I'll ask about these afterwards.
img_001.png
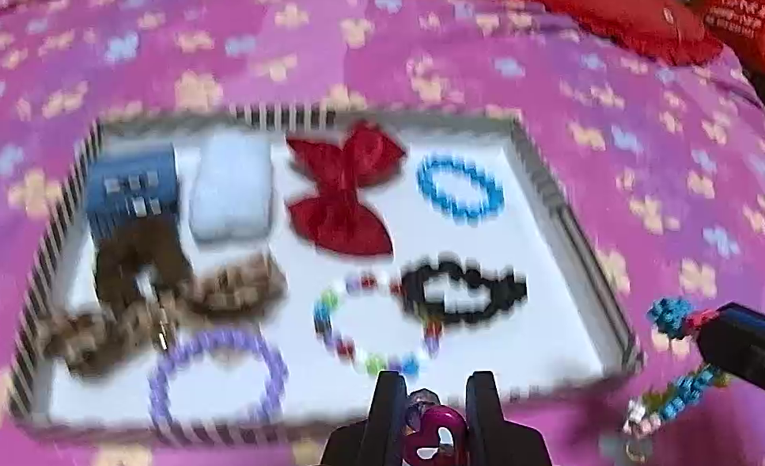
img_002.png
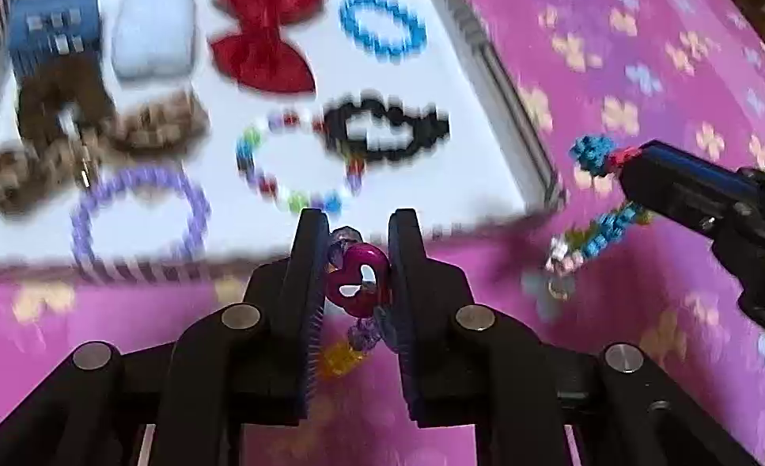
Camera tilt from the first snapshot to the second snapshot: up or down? down
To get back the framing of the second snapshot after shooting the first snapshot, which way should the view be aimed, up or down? down
